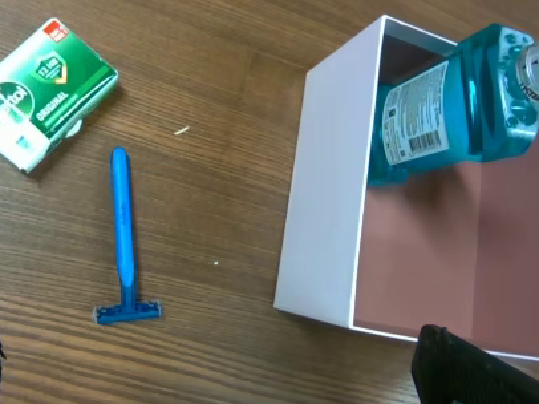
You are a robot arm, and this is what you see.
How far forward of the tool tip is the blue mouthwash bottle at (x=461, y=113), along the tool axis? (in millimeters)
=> 179 mm
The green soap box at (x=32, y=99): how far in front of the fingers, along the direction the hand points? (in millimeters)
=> 186 mm
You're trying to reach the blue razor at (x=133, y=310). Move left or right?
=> left
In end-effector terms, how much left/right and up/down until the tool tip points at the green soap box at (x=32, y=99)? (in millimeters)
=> left 106 mm, then up 9 mm
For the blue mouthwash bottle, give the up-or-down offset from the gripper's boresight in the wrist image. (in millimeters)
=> up 3 mm
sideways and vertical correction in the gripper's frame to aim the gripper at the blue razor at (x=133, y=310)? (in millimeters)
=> left 48 mm, then down 117 mm
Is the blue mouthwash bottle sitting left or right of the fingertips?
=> right
